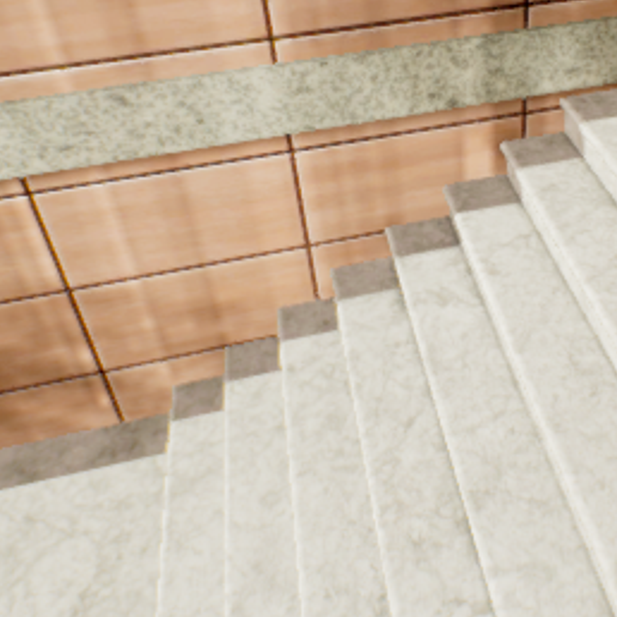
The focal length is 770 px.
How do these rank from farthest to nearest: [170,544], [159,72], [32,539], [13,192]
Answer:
[32,539] → [170,544] → [13,192] → [159,72]

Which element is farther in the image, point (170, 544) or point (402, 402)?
point (170, 544)

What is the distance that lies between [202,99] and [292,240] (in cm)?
80

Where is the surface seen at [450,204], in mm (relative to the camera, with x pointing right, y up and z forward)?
(613, 452, 3211)

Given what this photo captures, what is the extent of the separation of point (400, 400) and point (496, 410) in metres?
0.43

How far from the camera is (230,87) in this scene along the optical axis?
2.88 meters

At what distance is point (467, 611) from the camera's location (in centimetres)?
240

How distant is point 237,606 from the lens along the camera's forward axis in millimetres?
2945

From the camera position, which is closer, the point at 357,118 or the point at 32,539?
the point at 357,118

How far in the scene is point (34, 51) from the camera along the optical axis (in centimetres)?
276

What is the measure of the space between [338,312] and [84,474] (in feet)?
4.61

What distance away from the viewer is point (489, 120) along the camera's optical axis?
3102 mm

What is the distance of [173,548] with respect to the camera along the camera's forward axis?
11.0ft

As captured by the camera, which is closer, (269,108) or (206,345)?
(269,108)

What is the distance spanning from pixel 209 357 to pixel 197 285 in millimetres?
445

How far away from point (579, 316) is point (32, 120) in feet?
6.85

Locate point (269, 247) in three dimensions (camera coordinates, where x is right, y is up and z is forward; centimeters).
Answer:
(-15, 29, 345)

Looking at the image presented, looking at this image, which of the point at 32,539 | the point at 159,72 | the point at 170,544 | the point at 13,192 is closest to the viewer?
the point at 159,72

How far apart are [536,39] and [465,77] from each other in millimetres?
329

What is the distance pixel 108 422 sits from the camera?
13.4 feet

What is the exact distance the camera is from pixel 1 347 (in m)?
3.68

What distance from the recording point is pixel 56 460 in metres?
4.00

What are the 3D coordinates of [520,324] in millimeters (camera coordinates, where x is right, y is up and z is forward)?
(747, -46, 2659)
